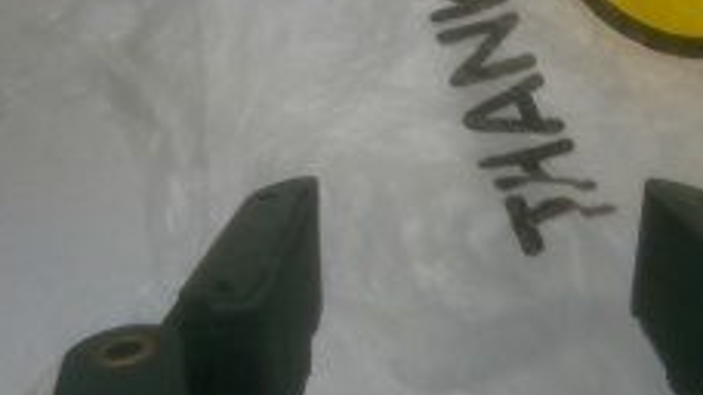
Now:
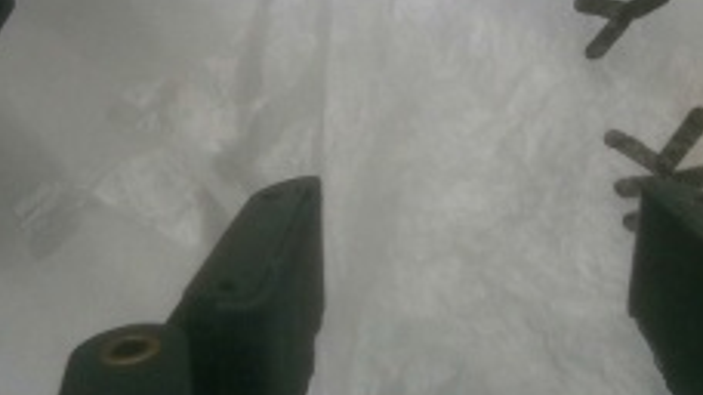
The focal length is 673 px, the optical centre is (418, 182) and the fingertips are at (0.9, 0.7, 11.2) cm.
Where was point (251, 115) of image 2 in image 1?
[143, 13]
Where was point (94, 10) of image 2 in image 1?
out of view
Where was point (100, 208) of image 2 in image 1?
[24, 93]
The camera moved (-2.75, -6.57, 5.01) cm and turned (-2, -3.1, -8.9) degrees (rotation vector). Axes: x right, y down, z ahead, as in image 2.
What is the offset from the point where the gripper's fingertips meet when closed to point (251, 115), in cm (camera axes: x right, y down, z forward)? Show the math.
In image 1: (143, 13)
Lens distortion: small
Without the rotation = (143, 13) rotated by (2, 3.1, 8.9) degrees = (213, -46)
Disparity in y = -46 − 115 = -161 px
Pixels from centre = -46 − 182 = -228 px
Depth = (focal length × move down − pixels from centre × move ahead) / disparity = (673 × (-6.57) − (-228) × 5.01) / (-161) = (-4421.61 − (-1142.28)) / (-161) = -3279.33 / (-161) = 20.4 cm
Right of the camera = (x − centre x) × depth / focal length = (251 − 418) × 20.4 / 673 = -5.1 cm
Down from the camera = (y − centre y) × depth / focal length = (115 − 182) × 20.4 / 673 = -2.0 cm
From the fingertips = (right, down, depth) − fingertips = (-5.1, -2.0, 20.4) − (0.9, 0.7, 11.2) = (-6.0, -2.7, 9.2) cm
Is that point where the fingertips would close? no
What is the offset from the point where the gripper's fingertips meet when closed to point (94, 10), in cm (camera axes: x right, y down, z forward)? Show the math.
In image 1: out of view, so can't triangulate
Depth ≈ 22.5 cm
Right of the camera = (x − centre x) × depth / focal length = (94 − 418) × 22.5 / 673 = -10.8 cm
Down from the camera = (y − centre y) × depth / focal length = (10 − 182) × 22.5 / 673 = -5.8 cm
From the fingertips = (right, down, depth) − fingertips = (-10.8, -5.8, 22.5) − (0.9, 0.7, 11.2) = (-11.7, -6.5, 11.3) cm
Is that point where the fingertips would close? no
